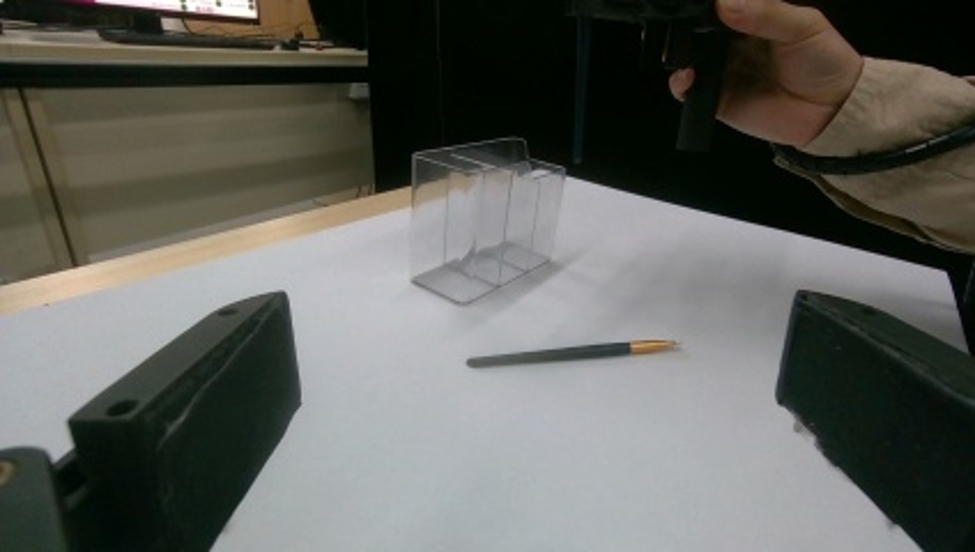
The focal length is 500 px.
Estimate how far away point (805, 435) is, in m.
0.273
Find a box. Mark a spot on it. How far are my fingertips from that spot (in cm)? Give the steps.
Where the fingertips would meet: at (530, 309), depth: about 11.4 cm
Box: at (490, 219), depth: about 35.5 cm
Ahead = object depth - fingertip depth = 35.5 - 11.4 = 24.1 cm
Right of the fingertips: about -0.8 cm
Down from the fingertips: about -4.8 cm
Total distance = sqrt(ahead^2 + right^2 + down^2) = sqrt(24.1^2 + (-0.8)^2 + (-4.8)^2) = 24.6 cm
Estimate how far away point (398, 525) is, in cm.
20.2
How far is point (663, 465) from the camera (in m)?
0.245
